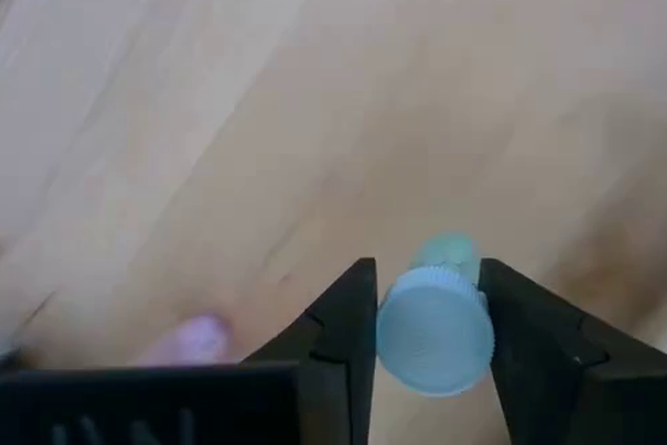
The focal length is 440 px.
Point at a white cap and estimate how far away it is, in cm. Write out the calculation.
Pixel: (434, 328)
Opposite edges: (435, 266), (435, 395)
Apparent span = 395 - 266 = 129 px
Real span ~ 2.7 cm
Depth = focal length * real span / apparent span = 440 * 2.7 / 129 = 9.2 cm
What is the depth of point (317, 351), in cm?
6.2
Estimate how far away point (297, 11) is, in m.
0.17
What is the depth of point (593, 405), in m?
0.06
